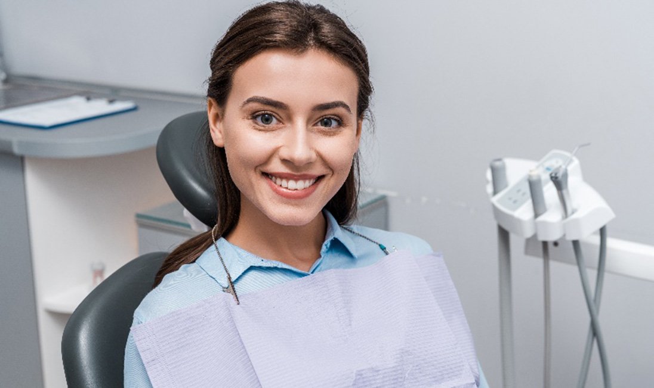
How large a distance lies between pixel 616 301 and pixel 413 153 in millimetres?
540

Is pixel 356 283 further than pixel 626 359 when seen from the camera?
No

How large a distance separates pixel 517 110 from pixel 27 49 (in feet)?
5.25

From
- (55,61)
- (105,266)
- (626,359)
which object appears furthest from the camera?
(55,61)

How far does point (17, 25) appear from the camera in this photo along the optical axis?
257 cm

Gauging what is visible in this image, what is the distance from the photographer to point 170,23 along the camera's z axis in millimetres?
2225

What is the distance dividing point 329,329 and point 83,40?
1690 mm

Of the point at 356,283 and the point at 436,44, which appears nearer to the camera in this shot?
the point at 356,283

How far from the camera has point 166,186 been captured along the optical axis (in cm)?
223

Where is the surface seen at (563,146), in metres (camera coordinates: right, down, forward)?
(0.48, -0.10, 1.68)

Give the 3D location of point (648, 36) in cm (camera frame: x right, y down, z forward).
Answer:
(60, -30, 155)

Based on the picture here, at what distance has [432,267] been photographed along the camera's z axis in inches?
47.1

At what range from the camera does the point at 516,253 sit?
1.79m

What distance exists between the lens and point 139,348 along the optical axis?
3.11 feet

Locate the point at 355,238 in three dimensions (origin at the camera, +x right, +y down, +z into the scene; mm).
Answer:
(43, 65, 1214)

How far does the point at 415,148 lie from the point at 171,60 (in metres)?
0.78

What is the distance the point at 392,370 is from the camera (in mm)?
1010

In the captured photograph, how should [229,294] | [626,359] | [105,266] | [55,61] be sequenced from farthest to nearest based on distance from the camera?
1. [55,61]
2. [105,266]
3. [626,359]
4. [229,294]

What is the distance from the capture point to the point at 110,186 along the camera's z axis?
2.08m

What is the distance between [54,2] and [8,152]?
0.71m

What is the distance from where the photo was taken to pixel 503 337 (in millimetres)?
1448

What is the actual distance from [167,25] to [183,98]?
0.66 feet

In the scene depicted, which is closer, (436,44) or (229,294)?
(229,294)
